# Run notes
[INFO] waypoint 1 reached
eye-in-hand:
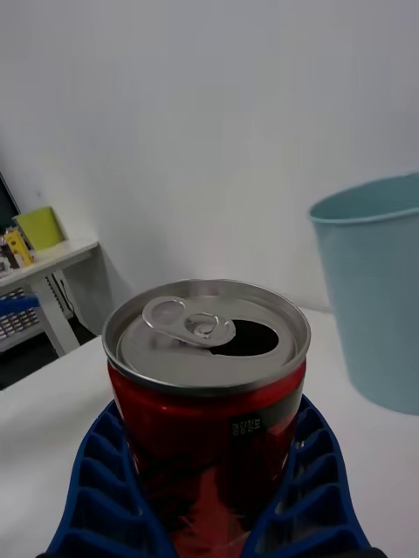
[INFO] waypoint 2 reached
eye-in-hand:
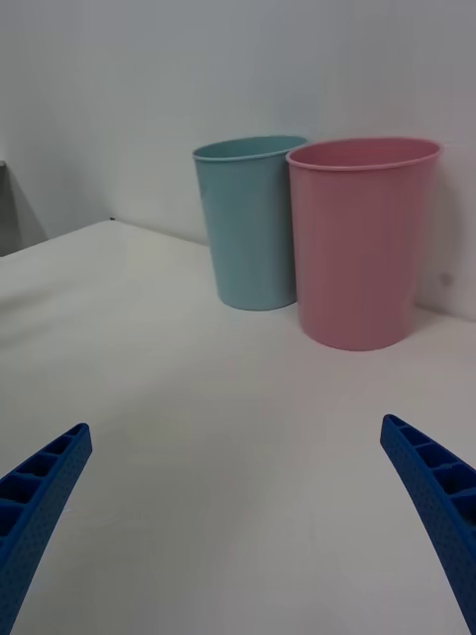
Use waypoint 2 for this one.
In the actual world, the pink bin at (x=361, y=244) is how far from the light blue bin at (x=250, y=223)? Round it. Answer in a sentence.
The straight-line distance between the pink bin at (x=361, y=244) and the light blue bin at (x=250, y=223) is 16 cm.
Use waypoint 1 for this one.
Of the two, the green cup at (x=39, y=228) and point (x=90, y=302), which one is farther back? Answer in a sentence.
In terms of distance to the camera, between the green cup at (x=39, y=228) and point (x=90, y=302) the larger belongs to point (x=90, y=302).
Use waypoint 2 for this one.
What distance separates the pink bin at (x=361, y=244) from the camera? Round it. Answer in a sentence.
Measured from the camera, the pink bin at (x=361, y=244) is 41 cm away.
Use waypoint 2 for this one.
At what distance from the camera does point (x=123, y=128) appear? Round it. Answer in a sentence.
The distance from the camera to point (x=123, y=128) comes out to 86 cm.
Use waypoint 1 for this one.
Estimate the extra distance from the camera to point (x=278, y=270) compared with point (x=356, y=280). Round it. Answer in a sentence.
The additional distance from the camera to point (x=278, y=270), beyond point (x=356, y=280), is 34 cm.
